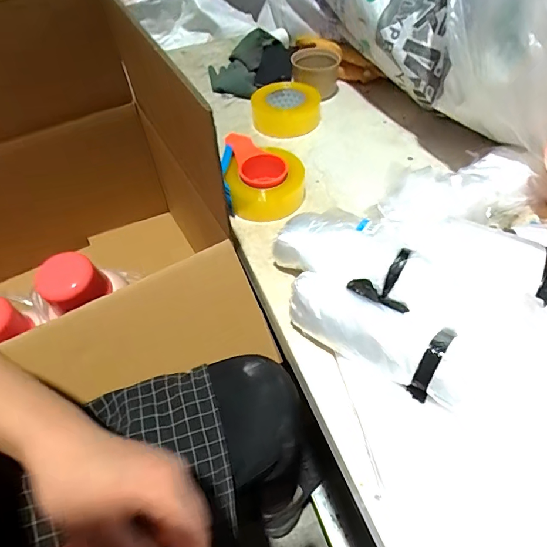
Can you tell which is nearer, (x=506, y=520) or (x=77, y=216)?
(x=506, y=520)

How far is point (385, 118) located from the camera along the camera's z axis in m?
0.826

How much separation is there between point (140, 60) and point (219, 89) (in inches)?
7.54

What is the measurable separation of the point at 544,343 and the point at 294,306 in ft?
0.918

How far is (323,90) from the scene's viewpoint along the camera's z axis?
84.6 centimetres

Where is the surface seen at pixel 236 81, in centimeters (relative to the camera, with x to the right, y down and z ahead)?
(-8.0, -41.2, 87.8)

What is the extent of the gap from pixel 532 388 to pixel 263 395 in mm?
286

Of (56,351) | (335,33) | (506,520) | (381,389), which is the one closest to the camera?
(506,520)

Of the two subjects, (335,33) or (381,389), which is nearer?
(381,389)

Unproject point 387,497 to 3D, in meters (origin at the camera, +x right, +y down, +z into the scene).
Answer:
(0.112, 0.220, 0.402)

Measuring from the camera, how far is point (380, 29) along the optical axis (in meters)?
0.731

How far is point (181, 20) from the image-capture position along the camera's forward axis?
1.026 meters

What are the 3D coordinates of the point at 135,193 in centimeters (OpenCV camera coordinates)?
(-30.7, -17.7, 91.3)

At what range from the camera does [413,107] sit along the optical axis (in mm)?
835

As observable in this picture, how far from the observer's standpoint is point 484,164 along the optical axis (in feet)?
2.098

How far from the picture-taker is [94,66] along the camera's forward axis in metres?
0.721

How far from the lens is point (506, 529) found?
0.371 m

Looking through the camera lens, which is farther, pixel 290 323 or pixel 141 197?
pixel 141 197

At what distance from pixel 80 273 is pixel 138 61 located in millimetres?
424

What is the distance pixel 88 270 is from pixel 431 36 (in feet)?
2.169

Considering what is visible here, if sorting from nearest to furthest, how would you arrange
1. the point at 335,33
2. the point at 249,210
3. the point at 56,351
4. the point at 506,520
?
the point at 506,520 → the point at 56,351 → the point at 249,210 → the point at 335,33

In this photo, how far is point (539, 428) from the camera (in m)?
0.418

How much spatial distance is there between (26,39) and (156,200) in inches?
15.40
